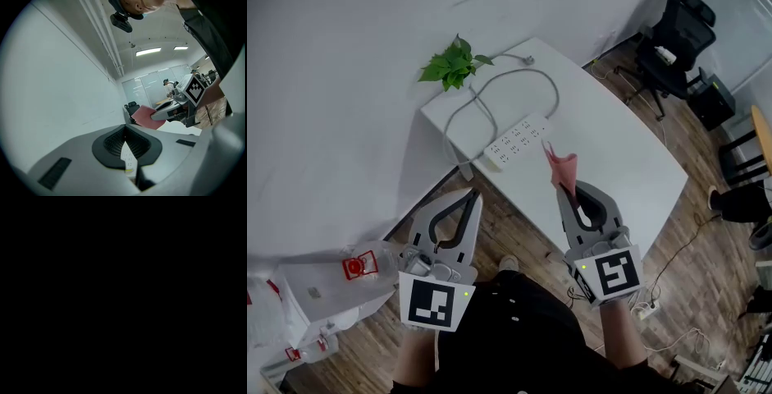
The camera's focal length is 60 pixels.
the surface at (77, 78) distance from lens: 0.58 meters
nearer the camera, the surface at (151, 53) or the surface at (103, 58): The surface at (103, 58)
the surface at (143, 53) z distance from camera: 2.08 meters
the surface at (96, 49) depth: 1.55 meters
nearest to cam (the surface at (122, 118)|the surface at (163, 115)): The surface at (163, 115)
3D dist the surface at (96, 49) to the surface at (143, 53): 1.90 meters
